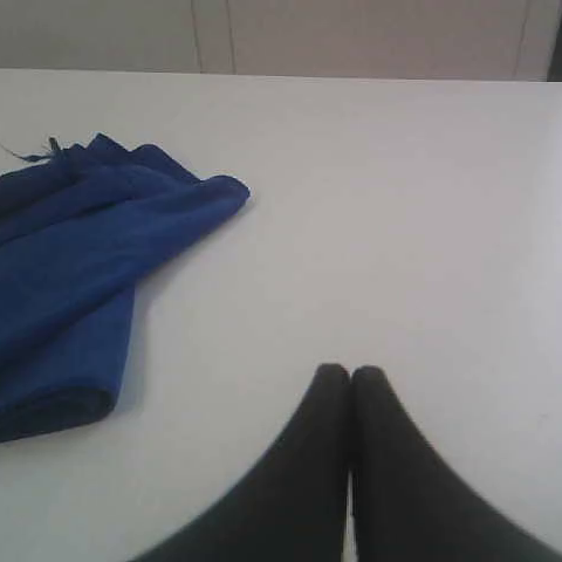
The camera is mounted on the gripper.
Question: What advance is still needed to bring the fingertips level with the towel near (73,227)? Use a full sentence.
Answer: The fingertips would come level with the towel near (73,227) after a forward move of 30.1 centimeters.

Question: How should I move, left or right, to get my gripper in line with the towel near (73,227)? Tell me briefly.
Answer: The towel near (73,227) lies to the gripper's left.

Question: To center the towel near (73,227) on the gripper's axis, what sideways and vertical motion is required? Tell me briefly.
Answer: Move 19.5 centimeters to the left and 5.4 centimeters down.

